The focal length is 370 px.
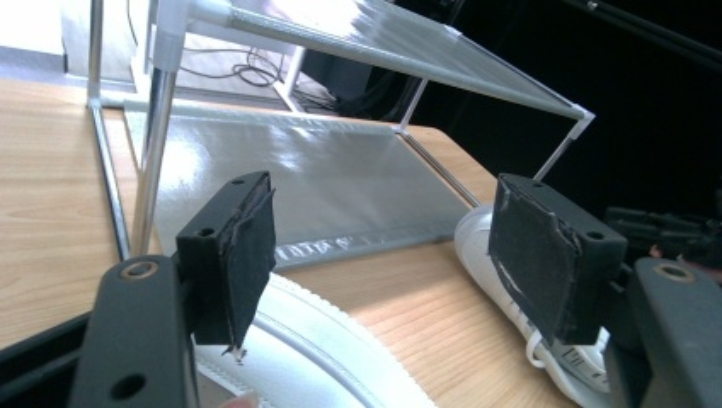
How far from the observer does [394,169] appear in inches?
22.23

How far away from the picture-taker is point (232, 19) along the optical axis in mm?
170

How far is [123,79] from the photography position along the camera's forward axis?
1574 millimetres

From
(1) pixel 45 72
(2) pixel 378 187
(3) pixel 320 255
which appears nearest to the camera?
(3) pixel 320 255

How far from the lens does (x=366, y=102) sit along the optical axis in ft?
6.699

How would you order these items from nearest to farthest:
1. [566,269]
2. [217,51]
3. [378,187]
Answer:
[566,269] → [378,187] → [217,51]

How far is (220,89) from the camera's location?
6.215 feet

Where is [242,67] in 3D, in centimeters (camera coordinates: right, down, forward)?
(-71.2, -82.6, 221.4)

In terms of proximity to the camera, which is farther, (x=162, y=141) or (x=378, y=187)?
(x=378, y=187)

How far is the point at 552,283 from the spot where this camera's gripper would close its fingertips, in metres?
0.051

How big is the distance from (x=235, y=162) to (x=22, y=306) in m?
0.228

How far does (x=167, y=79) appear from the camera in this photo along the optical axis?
0.169m

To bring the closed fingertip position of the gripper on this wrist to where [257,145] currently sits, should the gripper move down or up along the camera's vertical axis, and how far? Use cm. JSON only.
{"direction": "up", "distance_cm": 6.8}

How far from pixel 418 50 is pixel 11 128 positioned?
1.176ft

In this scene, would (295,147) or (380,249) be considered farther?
(295,147)

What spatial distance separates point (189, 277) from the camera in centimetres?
7.4

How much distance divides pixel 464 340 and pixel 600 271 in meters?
0.304

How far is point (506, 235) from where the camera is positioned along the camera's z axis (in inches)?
4.01

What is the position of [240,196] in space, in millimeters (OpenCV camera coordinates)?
(-29, -2, 90)

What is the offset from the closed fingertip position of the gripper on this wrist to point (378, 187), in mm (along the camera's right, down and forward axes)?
(19, -18, 392)

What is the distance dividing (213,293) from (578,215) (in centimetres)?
8.1

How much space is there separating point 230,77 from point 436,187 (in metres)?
1.817

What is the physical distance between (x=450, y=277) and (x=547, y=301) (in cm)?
34.4

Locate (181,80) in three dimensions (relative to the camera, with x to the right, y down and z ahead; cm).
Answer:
(-87.6, -60.3, 179.1)

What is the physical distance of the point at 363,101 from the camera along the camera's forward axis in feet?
6.751

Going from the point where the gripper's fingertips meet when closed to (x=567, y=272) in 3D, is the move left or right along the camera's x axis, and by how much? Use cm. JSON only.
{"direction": "right", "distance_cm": 3.8}
